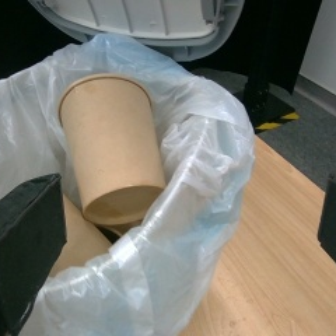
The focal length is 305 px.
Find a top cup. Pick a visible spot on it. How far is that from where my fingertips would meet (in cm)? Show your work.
Where the fingertips would meet: pixel (189, 185), depth ≈ 11.2 cm
Top cup: pixel (111, 147), depth ≈ 17.8 cm
Ahead = object depth - fingertip depth = 17.8 - 11.2 = 6.6 cm
Right of the fingertips ≈ -4.1 cm
Down from the fingertips ≈ -1.8 cm
Total distance = √(ahead² + right² + down²) = √(6.6² + (-4.1)² + (-1.8)²) = 8.0 cm
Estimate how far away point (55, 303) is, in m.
0.127
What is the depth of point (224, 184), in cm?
19.6
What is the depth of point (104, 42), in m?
0.236
